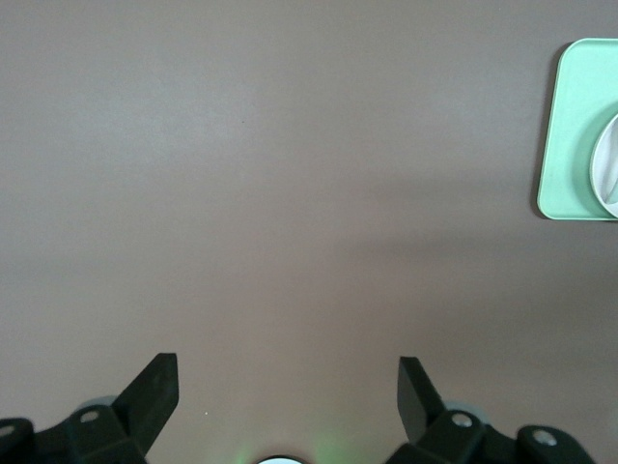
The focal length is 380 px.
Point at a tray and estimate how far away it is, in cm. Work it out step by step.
Position in the image: (570, 127)
Edges: (576, 218), (579, 40)
Size in pixels = sqrt((579 - 576)**2 + (218 - 40)**2) = 178 px
Real size ~ 26.6 cm
Distance from the camera = focal length * real size / size in pixels = 380 * 26.6 / 178 = 56.8 cm
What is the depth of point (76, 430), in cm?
10.0
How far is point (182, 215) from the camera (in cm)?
59.0
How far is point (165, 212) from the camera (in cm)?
58.8
